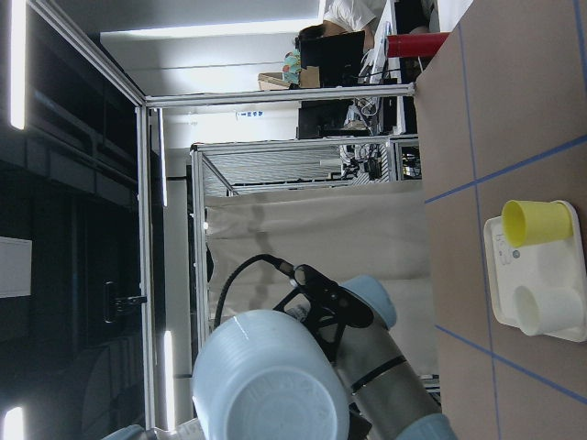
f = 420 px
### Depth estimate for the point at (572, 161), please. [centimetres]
64.9

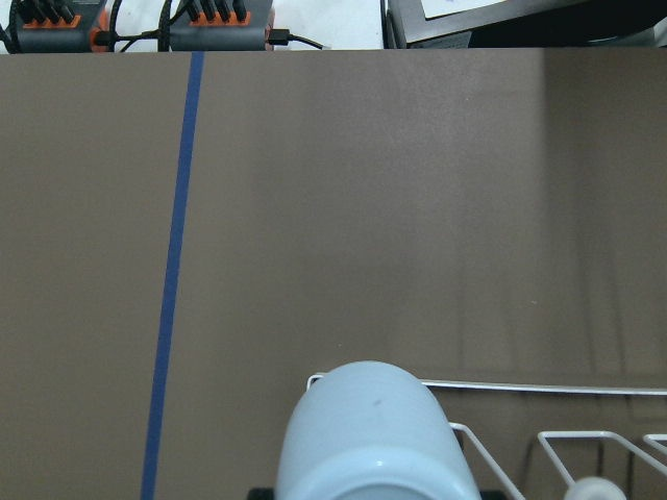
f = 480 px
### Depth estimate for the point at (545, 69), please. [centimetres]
33.4

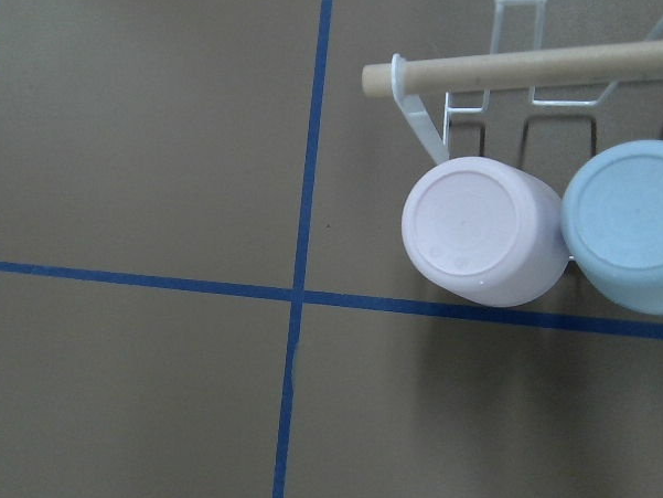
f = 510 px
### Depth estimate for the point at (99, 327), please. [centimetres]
47.3

